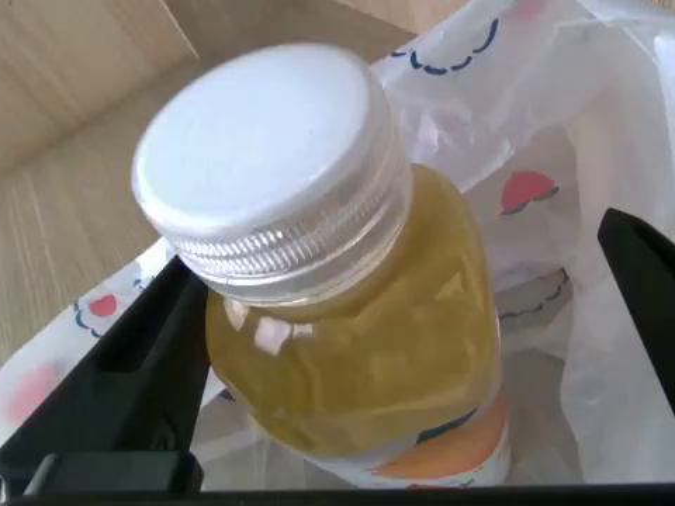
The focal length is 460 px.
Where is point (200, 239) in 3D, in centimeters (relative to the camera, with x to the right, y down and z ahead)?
(-1.9, -0.2, 6.5)

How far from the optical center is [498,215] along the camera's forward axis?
17.6cm

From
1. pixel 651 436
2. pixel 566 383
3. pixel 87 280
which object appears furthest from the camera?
pixel 87 280

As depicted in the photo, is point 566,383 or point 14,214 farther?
point 14,214

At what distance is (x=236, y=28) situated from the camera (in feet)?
1.57

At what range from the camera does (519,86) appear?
0.13 m

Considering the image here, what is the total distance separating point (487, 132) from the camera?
0.14 m

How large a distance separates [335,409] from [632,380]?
4.61 inches

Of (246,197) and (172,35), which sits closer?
(246,197)

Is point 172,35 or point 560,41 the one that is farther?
point 172,35

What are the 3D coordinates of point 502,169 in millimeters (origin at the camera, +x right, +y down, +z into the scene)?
(56, -29, 152)

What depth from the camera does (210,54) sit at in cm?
48.3

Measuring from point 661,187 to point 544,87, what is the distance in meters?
0.05

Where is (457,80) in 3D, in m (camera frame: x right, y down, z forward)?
(0.038, -0.054, 0.140)

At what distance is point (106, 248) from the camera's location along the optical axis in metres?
0.36

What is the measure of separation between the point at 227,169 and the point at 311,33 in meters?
0.47

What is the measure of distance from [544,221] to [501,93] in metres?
0.07

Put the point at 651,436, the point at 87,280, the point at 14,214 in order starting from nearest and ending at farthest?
1. the point at 651,436
2. the point at 87,280
3. the point at 14,214

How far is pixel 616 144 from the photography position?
136mm

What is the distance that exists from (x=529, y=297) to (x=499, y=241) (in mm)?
38

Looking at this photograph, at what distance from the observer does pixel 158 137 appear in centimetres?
7.3

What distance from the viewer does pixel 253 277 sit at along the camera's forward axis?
0.225 ft
